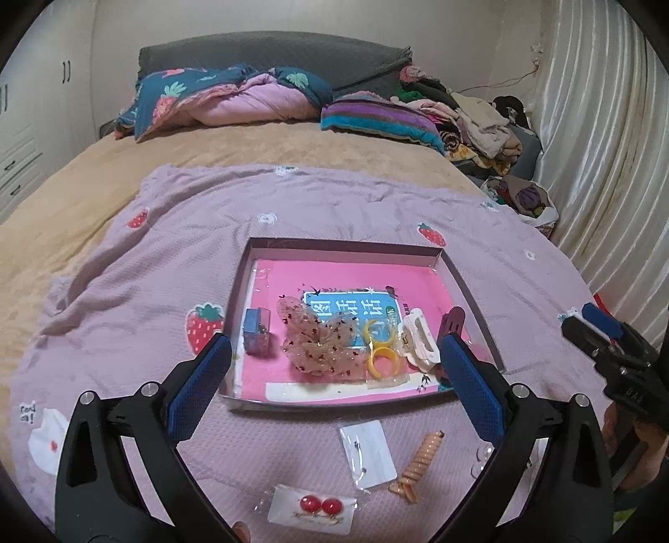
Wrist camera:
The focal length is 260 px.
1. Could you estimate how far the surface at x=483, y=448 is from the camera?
about 19.4 centimetres
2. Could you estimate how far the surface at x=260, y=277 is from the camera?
about 34.4 centimetres
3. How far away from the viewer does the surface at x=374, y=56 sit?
about 146.6 centimetres
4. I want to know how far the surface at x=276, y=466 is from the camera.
about 17.2 centimetres
